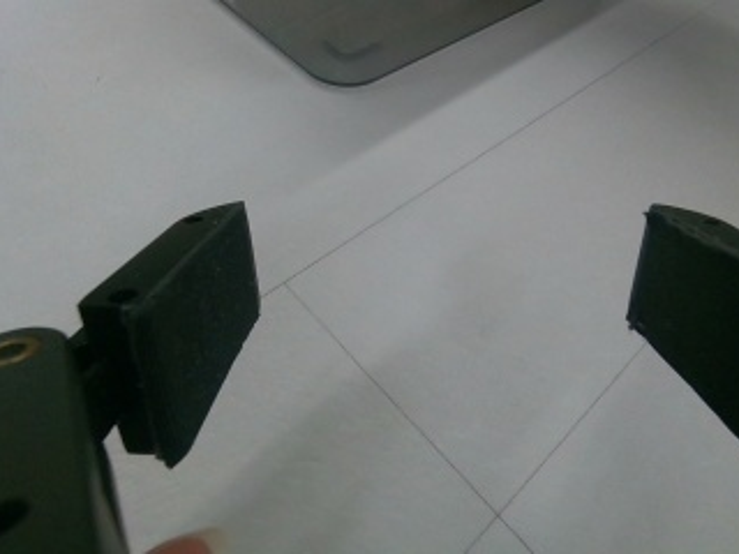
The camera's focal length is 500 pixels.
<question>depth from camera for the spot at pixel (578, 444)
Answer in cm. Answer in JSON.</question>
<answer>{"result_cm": 13.9}</answer>
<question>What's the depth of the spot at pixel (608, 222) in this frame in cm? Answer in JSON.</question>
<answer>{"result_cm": 18.7}</answer>
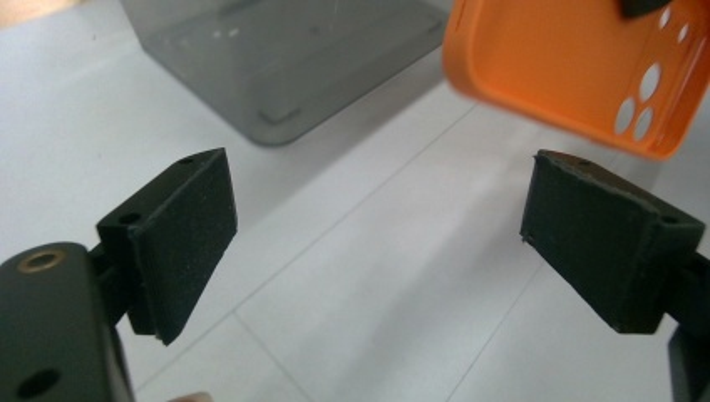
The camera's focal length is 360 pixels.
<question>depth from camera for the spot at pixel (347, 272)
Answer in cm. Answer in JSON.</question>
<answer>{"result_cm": 18.1}</answer>
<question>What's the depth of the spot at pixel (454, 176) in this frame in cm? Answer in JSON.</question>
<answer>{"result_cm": 22.3}</answer>
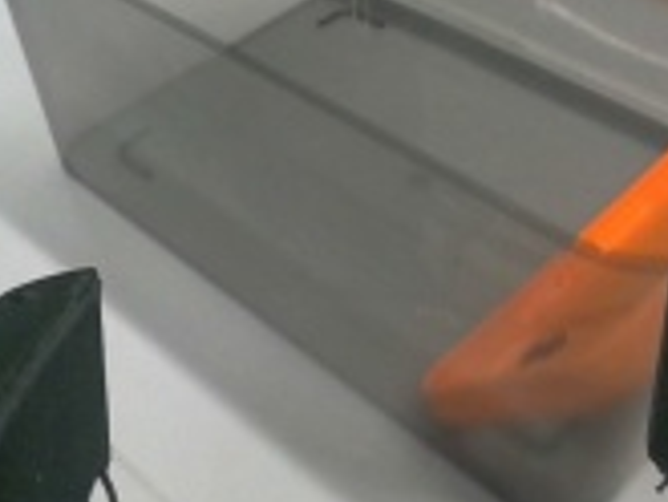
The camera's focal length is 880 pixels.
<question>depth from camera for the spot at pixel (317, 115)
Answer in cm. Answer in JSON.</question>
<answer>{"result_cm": 18.2}</answer>
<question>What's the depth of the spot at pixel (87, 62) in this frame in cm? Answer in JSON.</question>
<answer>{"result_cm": 24.9}</answer>
